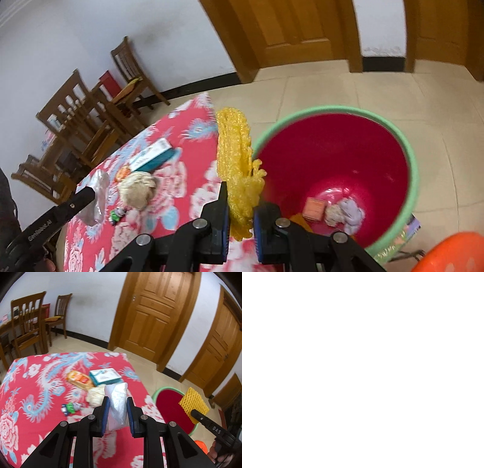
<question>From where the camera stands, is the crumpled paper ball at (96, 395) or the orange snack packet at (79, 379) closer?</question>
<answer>The crumpled paper ball</answer>
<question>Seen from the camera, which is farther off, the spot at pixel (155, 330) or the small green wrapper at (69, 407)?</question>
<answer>The spot at pixel (155, 330)</answer>
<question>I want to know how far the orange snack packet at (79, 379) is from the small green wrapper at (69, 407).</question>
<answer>~0.087 meters</answer>
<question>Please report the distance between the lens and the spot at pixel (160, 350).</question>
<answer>~1.442 meters</answer>
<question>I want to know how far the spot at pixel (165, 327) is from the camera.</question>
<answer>~1.180 meters</answer>
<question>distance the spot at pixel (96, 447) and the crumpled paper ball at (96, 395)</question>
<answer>~0.120 meters</answer>
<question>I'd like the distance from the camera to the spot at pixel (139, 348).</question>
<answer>~1.544 meters</answer>
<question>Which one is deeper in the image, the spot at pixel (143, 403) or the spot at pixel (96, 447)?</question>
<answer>The spot at pixel (143, 403)</answer>
